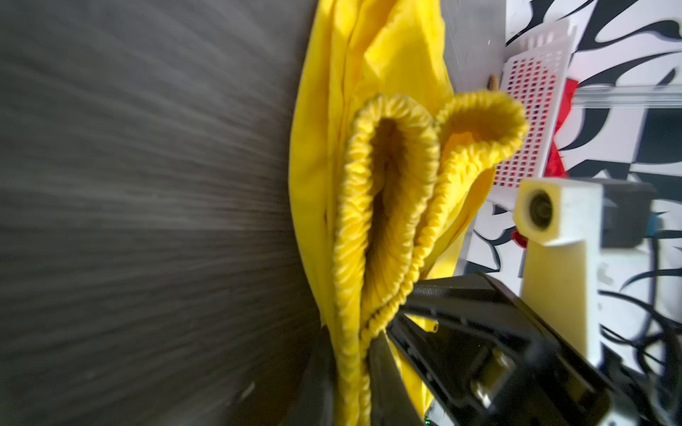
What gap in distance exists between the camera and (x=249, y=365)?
3.76 inches

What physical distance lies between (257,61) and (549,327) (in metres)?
0.175

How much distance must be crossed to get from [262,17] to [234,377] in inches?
4.58

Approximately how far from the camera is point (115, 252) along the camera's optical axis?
55mm

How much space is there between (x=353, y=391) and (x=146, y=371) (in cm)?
5.9

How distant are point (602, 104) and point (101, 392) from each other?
36.79 inches

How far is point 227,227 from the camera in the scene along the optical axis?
76 mm

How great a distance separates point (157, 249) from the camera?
0.201 ft

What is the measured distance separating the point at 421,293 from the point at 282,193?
9.2cm

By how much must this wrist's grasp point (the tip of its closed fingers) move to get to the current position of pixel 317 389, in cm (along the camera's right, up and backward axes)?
(-0.7, 0.6, 3.2)

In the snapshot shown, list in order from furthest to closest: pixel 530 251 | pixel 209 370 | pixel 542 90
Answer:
pixel 542 90 → pixel 530 251 → pixel 209 370

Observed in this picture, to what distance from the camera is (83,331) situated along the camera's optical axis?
2.10 inches

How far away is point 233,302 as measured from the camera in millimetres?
84

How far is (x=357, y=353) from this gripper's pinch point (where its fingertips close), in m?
0.020

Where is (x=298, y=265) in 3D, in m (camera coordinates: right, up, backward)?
(-0.022, -0.026, -0.108)

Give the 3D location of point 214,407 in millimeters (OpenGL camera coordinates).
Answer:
(-48, -68, -86)

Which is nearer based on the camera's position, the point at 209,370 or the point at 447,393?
the point at 209,370

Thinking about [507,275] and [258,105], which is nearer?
[258,105]

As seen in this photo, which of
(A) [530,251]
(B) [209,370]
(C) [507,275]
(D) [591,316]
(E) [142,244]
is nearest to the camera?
(E) [142,244]

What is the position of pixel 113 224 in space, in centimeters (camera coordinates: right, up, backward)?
(-5.3, -0.4, -5.3)

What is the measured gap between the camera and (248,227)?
8.3 centimetres

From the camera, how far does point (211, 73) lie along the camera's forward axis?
0.205ft

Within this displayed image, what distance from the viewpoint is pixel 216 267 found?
76mm

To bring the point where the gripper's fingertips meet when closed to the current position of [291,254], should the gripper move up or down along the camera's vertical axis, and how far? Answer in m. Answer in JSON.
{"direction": "up", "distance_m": 0.031}

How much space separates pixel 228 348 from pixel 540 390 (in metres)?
0.139

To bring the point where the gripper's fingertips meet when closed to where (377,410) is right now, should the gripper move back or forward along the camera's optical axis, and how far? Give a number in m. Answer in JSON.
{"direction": "back", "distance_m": 0.035}

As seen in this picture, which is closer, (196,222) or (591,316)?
(196,222)
